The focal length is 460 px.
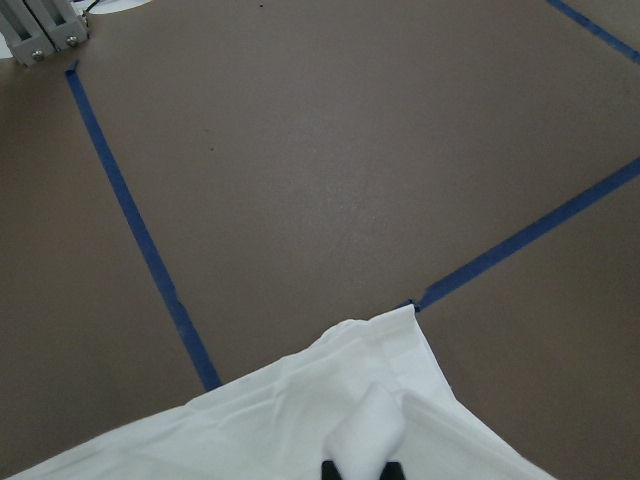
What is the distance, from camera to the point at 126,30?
1.451ft

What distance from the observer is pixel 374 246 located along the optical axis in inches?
11.75

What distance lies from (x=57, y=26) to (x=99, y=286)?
0.856 ft

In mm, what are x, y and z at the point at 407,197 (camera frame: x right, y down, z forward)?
(59, -28, 315)

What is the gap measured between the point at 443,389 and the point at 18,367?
25.3cm

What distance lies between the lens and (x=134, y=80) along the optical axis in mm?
406

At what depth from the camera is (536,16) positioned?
398mm

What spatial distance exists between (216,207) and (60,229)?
11.4 cm

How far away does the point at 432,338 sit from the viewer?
0.871 ft

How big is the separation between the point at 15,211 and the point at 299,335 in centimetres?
24.0

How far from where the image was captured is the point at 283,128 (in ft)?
1.181

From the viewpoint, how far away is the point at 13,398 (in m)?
0.273

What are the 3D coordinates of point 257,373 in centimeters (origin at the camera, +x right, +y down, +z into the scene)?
(-3.6, 7.7, 26.4)

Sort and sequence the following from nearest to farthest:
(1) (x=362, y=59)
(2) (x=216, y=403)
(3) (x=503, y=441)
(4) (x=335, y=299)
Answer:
1. (3) (x=503, y=441)
2. (2) (x=216, y=403)
3. (4) (x=335, y=299)
4. (1) (x=362, y=59)

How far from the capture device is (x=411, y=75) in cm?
37.6

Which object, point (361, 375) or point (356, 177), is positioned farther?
point (356, 177)

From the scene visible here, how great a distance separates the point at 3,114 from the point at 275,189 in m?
0.263

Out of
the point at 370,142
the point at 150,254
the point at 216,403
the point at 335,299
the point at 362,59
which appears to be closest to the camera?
the point at 216,403

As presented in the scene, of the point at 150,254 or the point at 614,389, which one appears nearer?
the point at 614,389

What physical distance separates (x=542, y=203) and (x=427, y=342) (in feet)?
0.413

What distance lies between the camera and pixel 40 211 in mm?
343

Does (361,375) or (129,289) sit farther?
(129,289)

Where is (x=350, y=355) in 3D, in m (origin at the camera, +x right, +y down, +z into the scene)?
(0.017, 0.067, 0.263)
